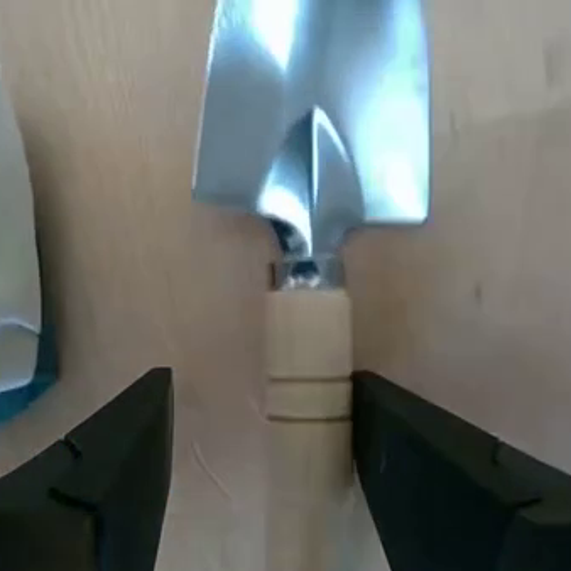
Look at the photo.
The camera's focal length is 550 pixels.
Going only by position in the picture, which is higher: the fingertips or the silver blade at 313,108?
the silver blade at 313,108

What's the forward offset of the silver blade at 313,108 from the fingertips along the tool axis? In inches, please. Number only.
0.6

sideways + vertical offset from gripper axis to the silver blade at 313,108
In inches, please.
right by 0.3; up by 2.1

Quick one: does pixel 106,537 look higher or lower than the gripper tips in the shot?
lower

